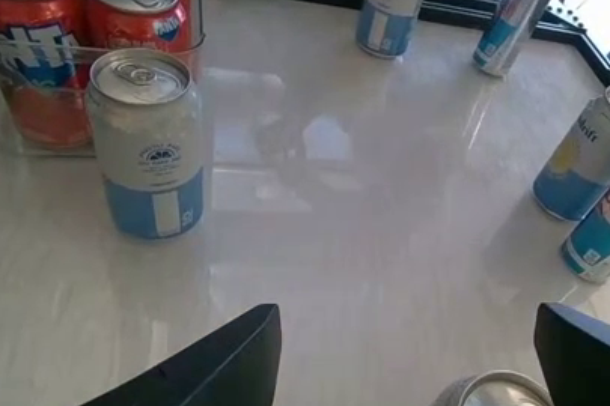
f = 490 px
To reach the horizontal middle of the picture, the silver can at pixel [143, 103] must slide right.
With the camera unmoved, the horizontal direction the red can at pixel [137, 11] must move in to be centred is right.
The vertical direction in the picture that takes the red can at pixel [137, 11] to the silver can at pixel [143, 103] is down.
